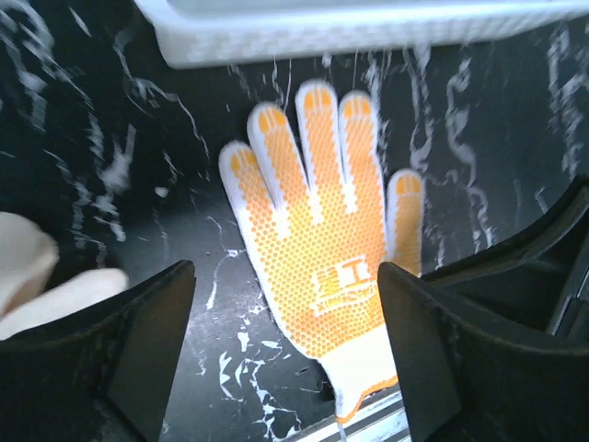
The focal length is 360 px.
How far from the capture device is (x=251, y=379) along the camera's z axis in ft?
0.81

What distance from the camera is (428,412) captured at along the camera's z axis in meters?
0.10

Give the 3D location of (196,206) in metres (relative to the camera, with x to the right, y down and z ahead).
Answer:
(-0.055, -0.011, 0.219)

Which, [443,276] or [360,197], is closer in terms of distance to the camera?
[443,276]

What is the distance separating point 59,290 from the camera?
182 millimetres

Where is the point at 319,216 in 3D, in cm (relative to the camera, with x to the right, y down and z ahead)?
(2.2, -0.5, 24.2)

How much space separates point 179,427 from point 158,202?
148 millimetres

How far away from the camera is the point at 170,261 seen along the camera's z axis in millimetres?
218

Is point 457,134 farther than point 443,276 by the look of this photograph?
Yes

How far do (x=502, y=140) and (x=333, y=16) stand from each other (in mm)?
224

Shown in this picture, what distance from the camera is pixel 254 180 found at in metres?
0.22

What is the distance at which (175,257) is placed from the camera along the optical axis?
0.716 feet

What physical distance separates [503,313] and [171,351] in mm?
174

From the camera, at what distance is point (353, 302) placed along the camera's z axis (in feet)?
0.85

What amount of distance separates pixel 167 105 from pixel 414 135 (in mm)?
177

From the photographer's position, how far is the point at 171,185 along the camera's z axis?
8.36 inches

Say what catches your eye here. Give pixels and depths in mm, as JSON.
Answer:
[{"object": "basket wall", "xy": [369, 37], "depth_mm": 200}]

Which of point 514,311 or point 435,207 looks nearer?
point 514,311
